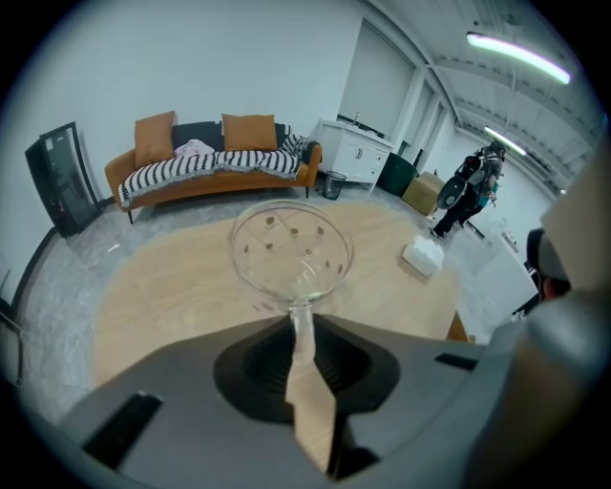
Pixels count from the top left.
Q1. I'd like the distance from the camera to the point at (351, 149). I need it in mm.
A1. Around 1441 millimeters.

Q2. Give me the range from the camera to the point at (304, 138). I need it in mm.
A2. It's roughly 1194 millimeters from the lens.

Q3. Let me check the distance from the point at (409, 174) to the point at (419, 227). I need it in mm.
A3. Close to 1109 millimeters.

